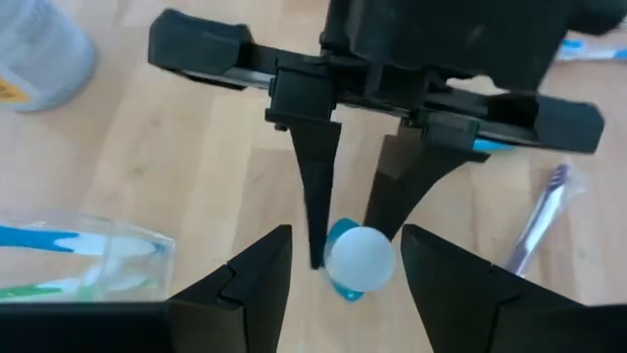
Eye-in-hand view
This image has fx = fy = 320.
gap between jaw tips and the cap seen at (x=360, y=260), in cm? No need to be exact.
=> Approximately 1 cm.
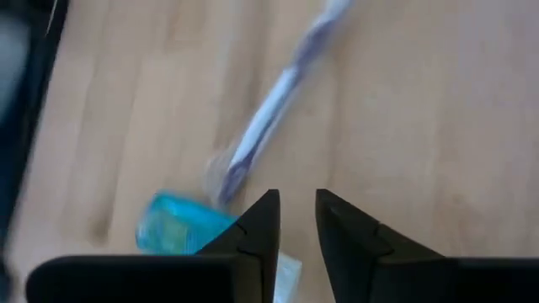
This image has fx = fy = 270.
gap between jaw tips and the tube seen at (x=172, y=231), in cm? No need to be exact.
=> Approximately 7 cm.
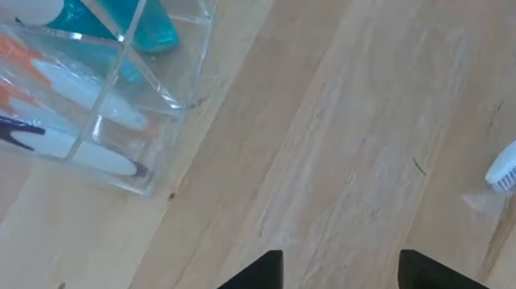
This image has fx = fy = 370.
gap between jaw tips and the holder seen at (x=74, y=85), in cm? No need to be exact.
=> Approximately 16 cm.
